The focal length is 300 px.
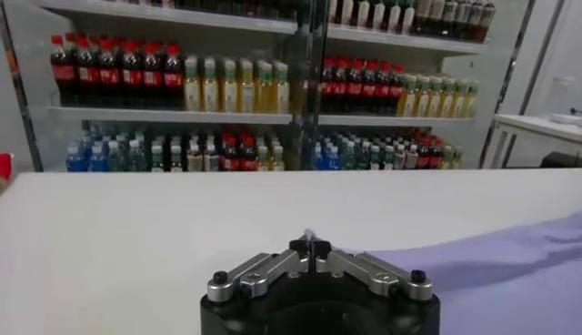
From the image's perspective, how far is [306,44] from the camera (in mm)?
1105

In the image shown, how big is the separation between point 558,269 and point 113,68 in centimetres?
127.6

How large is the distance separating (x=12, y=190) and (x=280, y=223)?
34.0cm

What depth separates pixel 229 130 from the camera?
4.569 feet

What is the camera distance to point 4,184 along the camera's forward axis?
0.376 metres

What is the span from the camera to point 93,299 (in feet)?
0.776

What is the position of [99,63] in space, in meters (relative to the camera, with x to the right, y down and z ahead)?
(-0.675, -0.383, 1.046)

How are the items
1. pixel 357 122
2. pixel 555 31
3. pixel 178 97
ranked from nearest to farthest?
pixel 178 97, pixel 357 122, pixel 555 31

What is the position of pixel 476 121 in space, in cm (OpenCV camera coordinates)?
(95.7, -26.1, 153.3)

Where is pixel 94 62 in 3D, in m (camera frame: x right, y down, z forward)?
(-0.692, -0.385, 1.043)

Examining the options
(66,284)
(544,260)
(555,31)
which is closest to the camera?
(66,284)

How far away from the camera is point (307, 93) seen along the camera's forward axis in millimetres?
1167

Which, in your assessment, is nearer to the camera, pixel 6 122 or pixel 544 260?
pixel 544 260

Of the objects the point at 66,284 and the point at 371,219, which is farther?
the point at 371,219

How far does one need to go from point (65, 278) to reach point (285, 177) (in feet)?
0.991

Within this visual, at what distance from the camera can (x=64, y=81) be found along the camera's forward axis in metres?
1.039

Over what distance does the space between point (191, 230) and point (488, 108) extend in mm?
1624

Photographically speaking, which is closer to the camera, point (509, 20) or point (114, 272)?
point (114, 272)

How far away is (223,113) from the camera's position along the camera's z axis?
3.916ft

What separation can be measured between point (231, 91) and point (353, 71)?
0.538m

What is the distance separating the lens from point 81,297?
23.7 centimetres

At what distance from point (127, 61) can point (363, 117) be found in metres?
0.972

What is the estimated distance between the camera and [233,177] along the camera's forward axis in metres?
0.466
